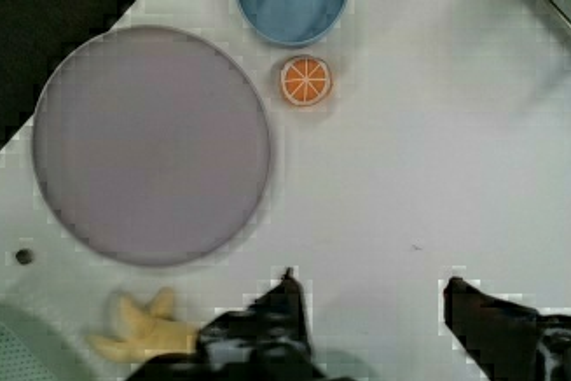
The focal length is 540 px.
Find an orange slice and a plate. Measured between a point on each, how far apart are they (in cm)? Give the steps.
Orange slice: at (304, 81), depth ≈ 48.3 cm
Plate: at (151, 144), depth ≈ 48.5 cm
Offset across the image ≈ 14.9 cm
Depth offset = 48.5 - 48.3 = 0.2 cm
Distance = √(offset across the image² + depth offset²) = √(14.9² + 0.2²) = 14.9 cm
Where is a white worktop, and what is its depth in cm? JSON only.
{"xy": [453, 166], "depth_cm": 50.4}
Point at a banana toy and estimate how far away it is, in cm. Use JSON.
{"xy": [138, 327], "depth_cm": 47.6}
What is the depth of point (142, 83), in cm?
48.2
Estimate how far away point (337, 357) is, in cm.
48.6
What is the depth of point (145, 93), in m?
0.483
